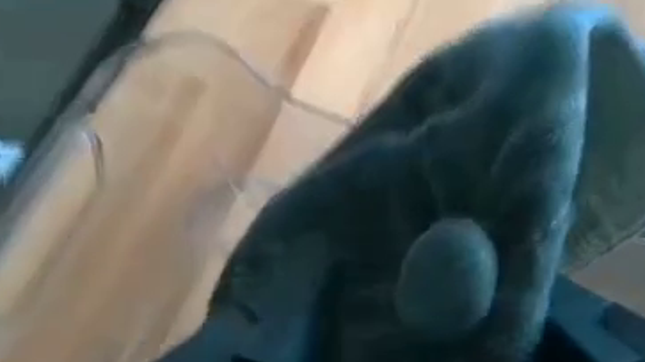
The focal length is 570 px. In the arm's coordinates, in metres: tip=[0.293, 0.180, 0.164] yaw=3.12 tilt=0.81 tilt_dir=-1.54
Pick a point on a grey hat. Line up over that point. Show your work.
Grey hat: pixel (469, 242)
Spot straight below the gripper: (406, 249)
Gap right in the picture ≈ 0.007 m
Gap up in the picture ≈ -0.008 m
Picture right, in the arm's axes = (cos(yaw), sin(yaw)) = (cos(3.12), sin(3.12)) = (-1.000, 0.022)
Picture up, in the arm's axes = (-sin(yaw), cos(yaw)) = (-0.022, -1.000)
Move = gap right × picture right + gap up × picture up = 0.007 × (-1.000, 0.022) + (-0.008) × (-0.022, -1.000) = (-0.007, 0.008) m
Goal = tip + move = (0.293, 0.180) + (-0.007, 0.008) = (0.286, 0.188) m
Length of the move = √((-0.007)² + 0.008²) = 0.011 m
Lined up before moving (within 0.02 m)? 0.011 < 0.02, so yes
